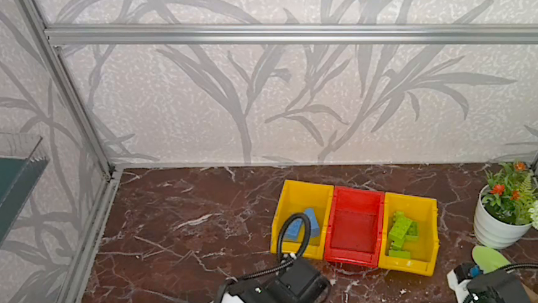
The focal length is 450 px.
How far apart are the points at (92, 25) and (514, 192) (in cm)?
95.9
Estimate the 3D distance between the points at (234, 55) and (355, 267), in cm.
54.7
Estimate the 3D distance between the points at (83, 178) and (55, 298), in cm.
31.3
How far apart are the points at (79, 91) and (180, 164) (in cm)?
30.4
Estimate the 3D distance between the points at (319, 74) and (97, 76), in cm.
51.4
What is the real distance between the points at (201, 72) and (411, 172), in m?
0.599
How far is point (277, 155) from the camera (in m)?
1.251
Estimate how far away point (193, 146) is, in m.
1.221
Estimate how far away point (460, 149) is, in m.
1.252
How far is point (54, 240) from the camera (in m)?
1.037
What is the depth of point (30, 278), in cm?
94.7
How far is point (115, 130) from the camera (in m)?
1.174
